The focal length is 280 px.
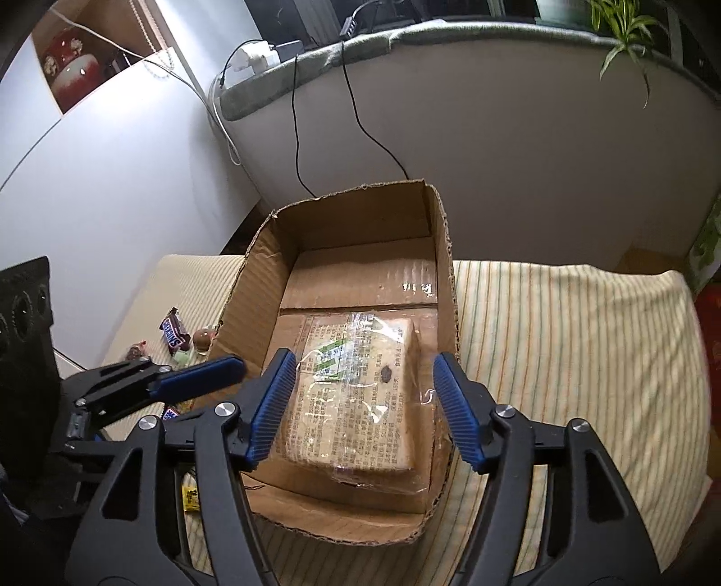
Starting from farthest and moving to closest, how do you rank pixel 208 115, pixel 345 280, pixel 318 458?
pixel 208 115 > pixel 345 280 > pixel 318 458

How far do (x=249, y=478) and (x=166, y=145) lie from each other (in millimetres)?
623

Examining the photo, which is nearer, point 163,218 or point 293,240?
point 293,240

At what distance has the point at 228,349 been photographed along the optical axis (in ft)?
0.670

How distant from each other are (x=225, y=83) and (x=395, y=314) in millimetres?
654

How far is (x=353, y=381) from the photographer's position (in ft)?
0.543

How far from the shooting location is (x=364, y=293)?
0.248 metres

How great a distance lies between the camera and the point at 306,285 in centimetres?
27.6

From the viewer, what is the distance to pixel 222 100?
46.9 centimetres

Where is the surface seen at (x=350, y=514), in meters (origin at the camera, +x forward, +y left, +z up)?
(0.132, 0.008, -0.146)

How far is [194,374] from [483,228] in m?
0.585

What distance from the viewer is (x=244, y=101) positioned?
1.526 ft

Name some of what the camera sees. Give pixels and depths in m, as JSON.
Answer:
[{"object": "pack", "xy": [356, 397], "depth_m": 0.157}]

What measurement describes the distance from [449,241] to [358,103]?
381mm

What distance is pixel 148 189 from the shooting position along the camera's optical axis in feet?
1.380

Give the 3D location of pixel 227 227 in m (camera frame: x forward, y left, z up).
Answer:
(0.640, 0.345, 0.146)

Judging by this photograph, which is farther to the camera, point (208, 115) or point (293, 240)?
point (208, 115)

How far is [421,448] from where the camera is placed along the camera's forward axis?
15.1 cm
